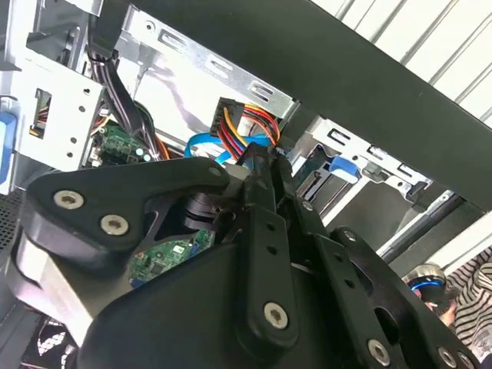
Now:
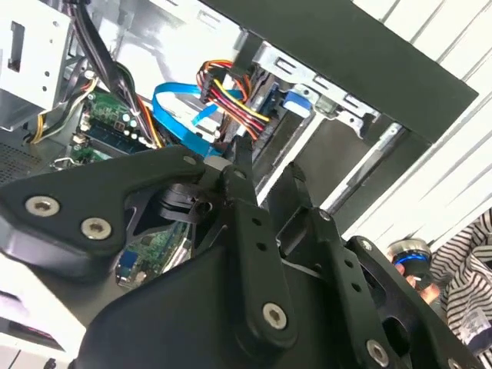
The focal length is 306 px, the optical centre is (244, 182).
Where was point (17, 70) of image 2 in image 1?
[40, 136]
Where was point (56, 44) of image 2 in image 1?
[86, 111]
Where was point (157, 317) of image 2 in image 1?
on the gripper
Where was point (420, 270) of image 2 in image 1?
[437, 297]
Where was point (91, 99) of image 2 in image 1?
[102, 133]
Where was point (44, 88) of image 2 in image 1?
[70, 155]
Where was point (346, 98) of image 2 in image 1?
[400, 167]
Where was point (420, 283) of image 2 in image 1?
[437, 309]
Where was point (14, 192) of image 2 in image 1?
on the gripper
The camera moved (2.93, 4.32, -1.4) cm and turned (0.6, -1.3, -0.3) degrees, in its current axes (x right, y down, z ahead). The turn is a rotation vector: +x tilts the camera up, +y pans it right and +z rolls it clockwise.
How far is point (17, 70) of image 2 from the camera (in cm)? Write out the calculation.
Same point in image 1: (40, 136)
Lens distortion: small
With the camera's turn undone = (40, 136) rotated by (-0.6, 1.3, 0.3) degrees = (50, 139)
Parallax in y = 139 − 70 = 69 px
Pixels from centre = 139 − 182 = -43 px
Depth = (focal length × move down − pixels from centre × move ahead) ÷ parallax = (306 × 4.32 − (-43) × (-1.4)) ÷ 69 = (1321.92 − 60.2) ÷ 69 = 1261.72 ÷ 69 = 18.3 cm
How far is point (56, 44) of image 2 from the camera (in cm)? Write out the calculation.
Same point in image 1: (86, 111)
Lens distortion: small
With the camera's turn undone = (86, 111) rotated by (-0.6, 1.3, 0.3) degrees = (95, 114)
Parallax in y = 114 − 44 = 70 px
Pixels from centre = 114 − 182 = -68 px
Depth = (focal length × move down − pixels from centre × move ahead) ÷ parallax = (306 × 4.32 − (-68) × (-1.4)) ÷ 70 = (1321.92 − 95.2) ÷ 70 = 1226.72 ÷ 70 = 17.5 cm
